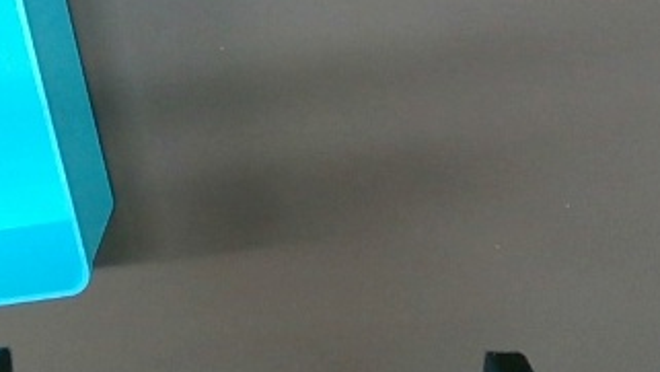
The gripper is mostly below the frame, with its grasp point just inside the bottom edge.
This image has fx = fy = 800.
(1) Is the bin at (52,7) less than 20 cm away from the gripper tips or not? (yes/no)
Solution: No.
